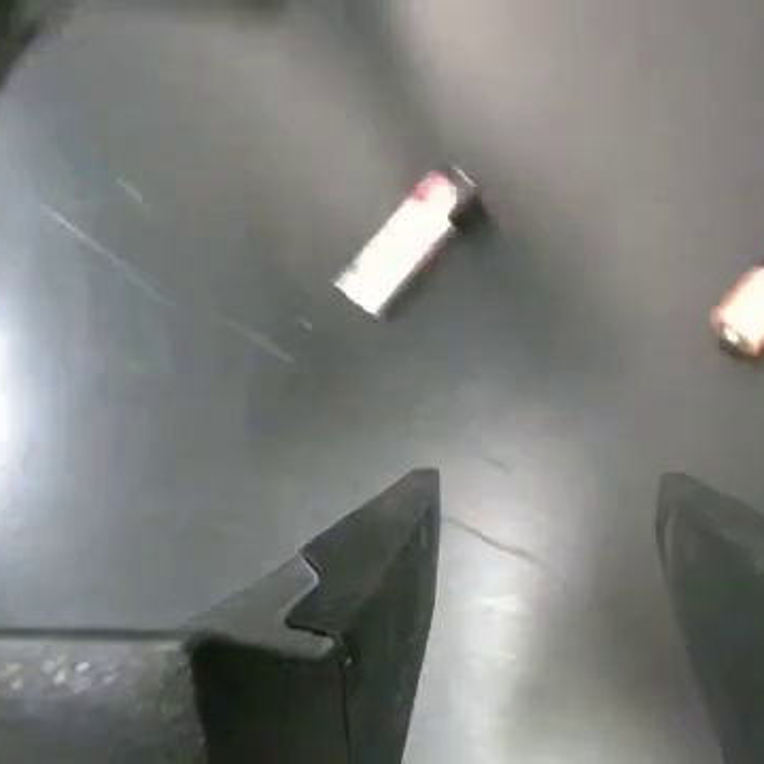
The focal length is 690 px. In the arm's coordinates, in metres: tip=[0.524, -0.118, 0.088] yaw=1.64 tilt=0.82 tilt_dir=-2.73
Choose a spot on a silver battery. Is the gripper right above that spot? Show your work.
Silver battery: at (408, 240)
Where the gripper would land: (626, 572)
Gap right in the picture ~ -0.054 m
Gap up in the picture ~ 0.097 m
Picture right, in the arm's axes = (cos(yaw), sin(yaw)) = (cos(1.64), sin(1.64)) = (-0.069, 0.998)
Picture up, in the arm's axes = (-sin(yaw), cos(yaw)) = (-0.998, -0.069)
Move = gap right * picture right + gap up * picture up = -0.054 * (-0.069, 0.998) + 0.097 * (-0.998, -0.069) = (-0.093, -0.061) m
Target = tip + move = (0.524, -0.118) + (-0.093, -0.061) = (0.431, -0.179) m
Length of the move = sqrt((-0.093)**2 + (-0.061)**2) = 0.111 m
Lined up (within 0.02 m)? 0.111 >= 0.02, so no
